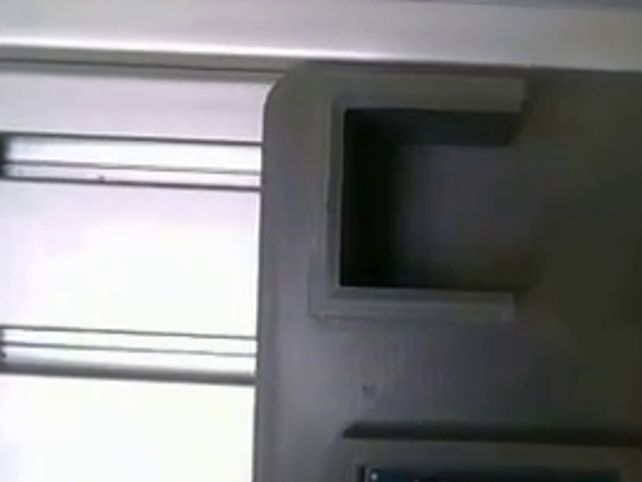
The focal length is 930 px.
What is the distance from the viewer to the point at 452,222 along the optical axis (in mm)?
181

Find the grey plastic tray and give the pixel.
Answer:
(440, 313)

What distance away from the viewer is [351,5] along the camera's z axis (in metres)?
0.191

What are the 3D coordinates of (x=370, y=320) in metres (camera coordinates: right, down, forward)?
(0.010, 0.016, 0.181)

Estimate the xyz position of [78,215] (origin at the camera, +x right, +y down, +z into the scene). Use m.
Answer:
(-0.049, -0.005, 0.197)

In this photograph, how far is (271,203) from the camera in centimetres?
18.6

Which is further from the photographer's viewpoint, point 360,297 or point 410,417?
point 410,417

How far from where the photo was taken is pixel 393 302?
14.4 centimetres

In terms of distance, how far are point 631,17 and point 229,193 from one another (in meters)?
0.088

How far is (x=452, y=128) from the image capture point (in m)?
0.164

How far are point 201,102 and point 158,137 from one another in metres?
0.011

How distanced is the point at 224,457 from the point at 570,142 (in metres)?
0.095

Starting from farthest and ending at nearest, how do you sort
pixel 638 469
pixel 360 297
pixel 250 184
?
pixel 250 184, pixel 638 469, pixel 360 297

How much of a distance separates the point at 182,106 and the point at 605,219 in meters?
0.088

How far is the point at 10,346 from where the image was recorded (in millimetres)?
200

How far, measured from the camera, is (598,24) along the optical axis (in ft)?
0.606

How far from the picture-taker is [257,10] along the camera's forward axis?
193 millimetres

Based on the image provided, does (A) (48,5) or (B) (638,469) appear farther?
(A) (48,5)
